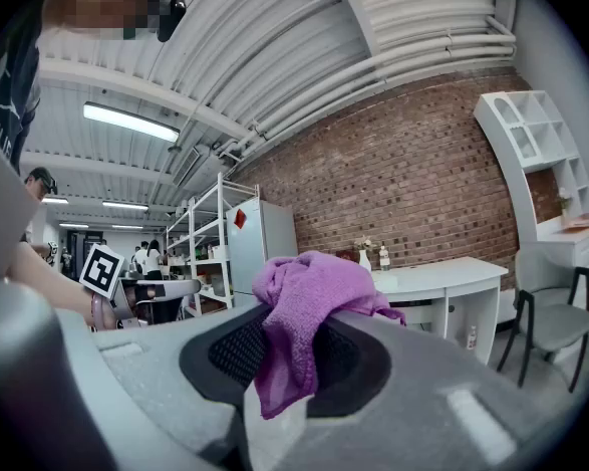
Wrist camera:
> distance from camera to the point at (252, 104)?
Depth: 1553 millimeters.
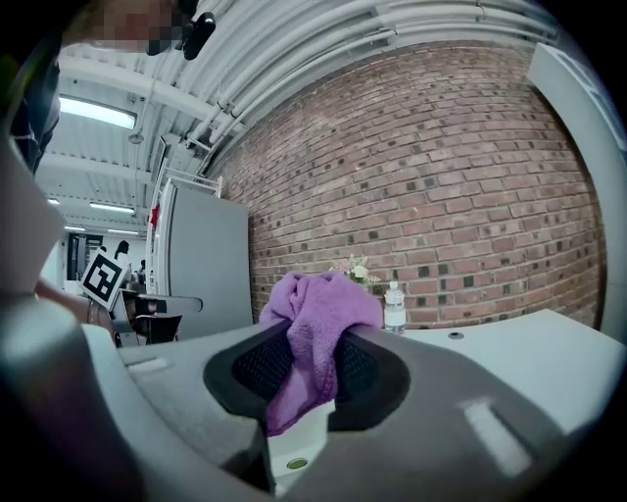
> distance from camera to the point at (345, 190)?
Depth: 692 millimeters.
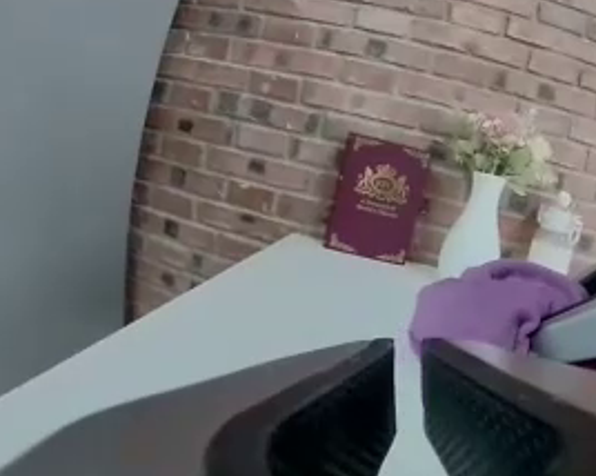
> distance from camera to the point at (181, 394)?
Depth: 85 millimeters.
